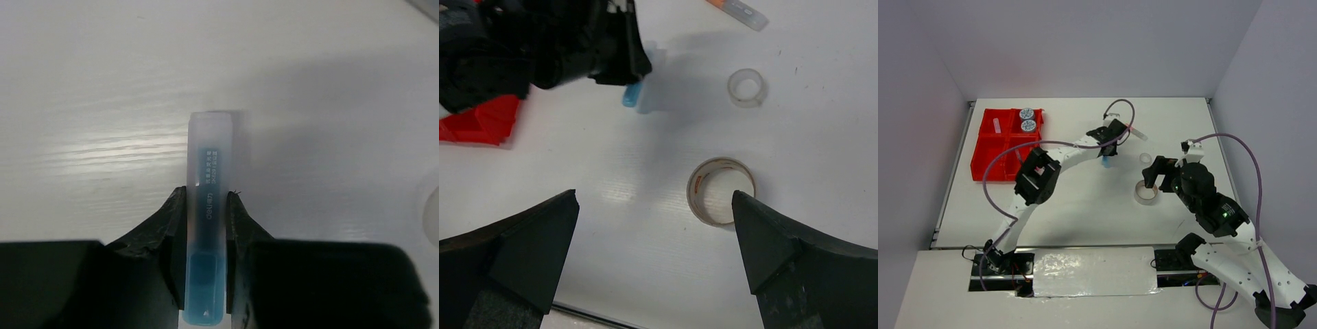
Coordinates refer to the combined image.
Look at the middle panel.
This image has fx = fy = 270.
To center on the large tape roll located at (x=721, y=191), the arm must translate right.
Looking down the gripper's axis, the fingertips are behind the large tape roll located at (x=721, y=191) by 12.4cm.
